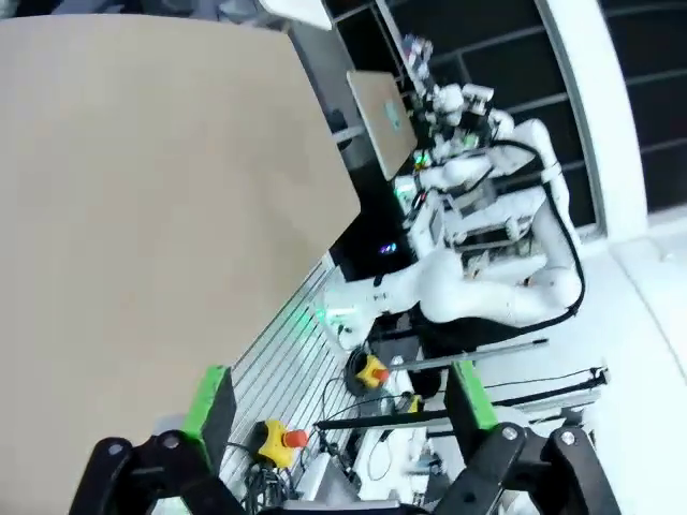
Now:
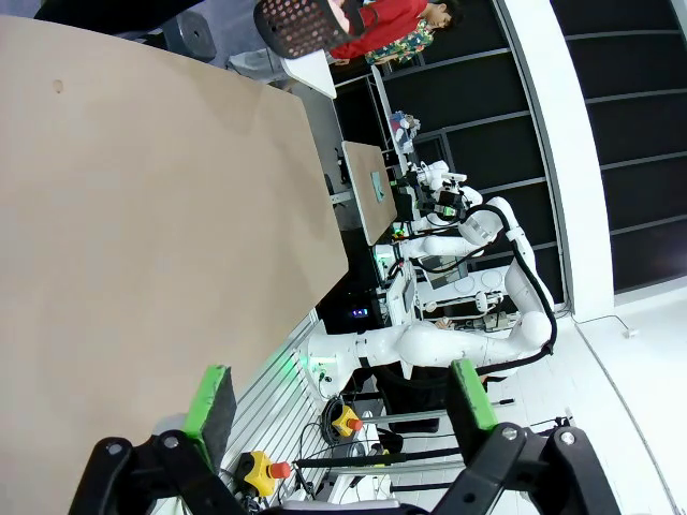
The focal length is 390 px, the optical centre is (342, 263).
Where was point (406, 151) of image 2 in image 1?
[421, 77]
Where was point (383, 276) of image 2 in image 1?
[406, 210]
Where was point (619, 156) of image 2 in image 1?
[646, 68]
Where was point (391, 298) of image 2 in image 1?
[417, 233]
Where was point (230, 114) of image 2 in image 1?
[197, 64]
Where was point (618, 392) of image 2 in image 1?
[656, 318]
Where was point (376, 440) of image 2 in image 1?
[407, 387]
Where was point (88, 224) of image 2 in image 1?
[31, 224]
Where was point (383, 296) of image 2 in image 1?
[409, 231]
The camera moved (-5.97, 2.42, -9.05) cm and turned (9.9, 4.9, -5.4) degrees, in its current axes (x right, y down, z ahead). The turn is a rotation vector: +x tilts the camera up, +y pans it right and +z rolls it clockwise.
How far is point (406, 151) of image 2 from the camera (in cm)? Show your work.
Match in image 1: (421, 77)
Lens distortion: too large to triangulate
Estimated depth ≈ 400.6 cm
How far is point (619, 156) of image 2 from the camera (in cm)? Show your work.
Match in image 1: (646, 68)
Lens distortion: too large to triangulate
Estimated depth ≈ 385.7 cm
